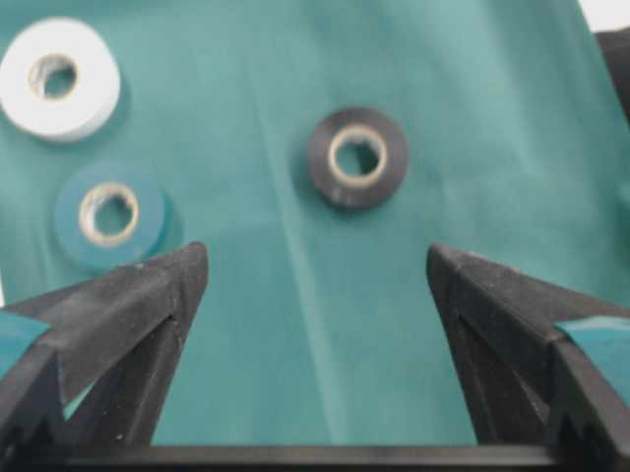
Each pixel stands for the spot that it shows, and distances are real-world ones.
A straight line from the spot at pixel (400,97) to the spot at pixel (53,203) would be 25.0 cm long.
In camera coordinates, the spot at pixel (289,351) has a depth of 40.9 cm.
Measured from the camera, the spot at pixel (100,206) is 42.3 cm away.
The straight-line distance between the spot at pixel (371,290) and the spot at pixel (357,354) is 4.3 cm.
The camera sees the spot at pixel (400,97) at a depth of 43.6 cm.
As the crow flies, the spot at pixel (298,201) to the spot at pixel (289,351) is 10.1 cm.
From the look of it, the spot at pixel (371,290) is 41.4 cm from the camera.
